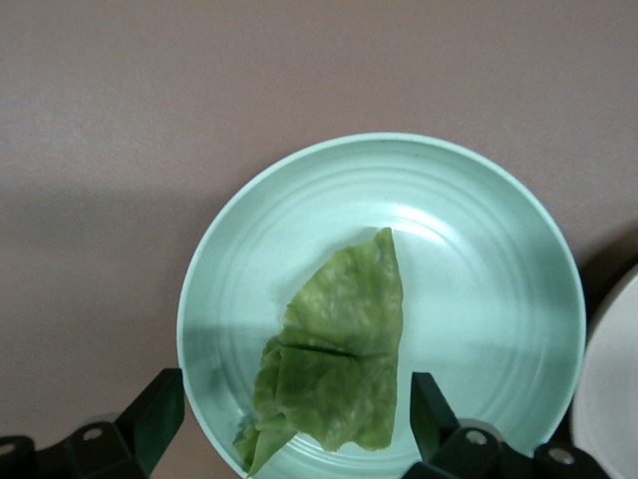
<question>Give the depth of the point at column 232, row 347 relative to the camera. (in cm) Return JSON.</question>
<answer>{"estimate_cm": 20.6}</answer>
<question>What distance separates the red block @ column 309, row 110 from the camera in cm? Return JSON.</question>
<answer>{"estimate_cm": null}</answer>
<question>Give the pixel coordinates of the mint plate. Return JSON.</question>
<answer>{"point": [498, 300]}</answer>
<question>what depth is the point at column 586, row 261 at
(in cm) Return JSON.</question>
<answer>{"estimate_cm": 21.0}</answer>
